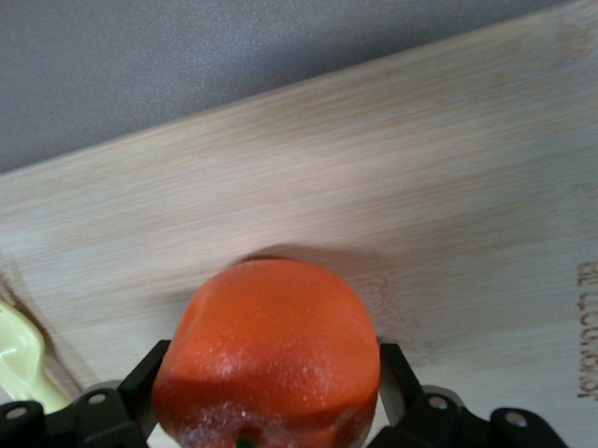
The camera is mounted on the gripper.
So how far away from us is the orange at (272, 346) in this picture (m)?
0.106

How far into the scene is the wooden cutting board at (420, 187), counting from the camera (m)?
0.125

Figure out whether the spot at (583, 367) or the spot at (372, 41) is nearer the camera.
spot at (372, 41)

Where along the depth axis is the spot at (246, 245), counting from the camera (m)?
0.141

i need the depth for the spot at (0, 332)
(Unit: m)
0.162

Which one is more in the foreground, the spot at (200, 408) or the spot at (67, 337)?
spot at (200, 408)

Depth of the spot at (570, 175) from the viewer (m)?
0.118

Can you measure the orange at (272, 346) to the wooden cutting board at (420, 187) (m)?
0.072

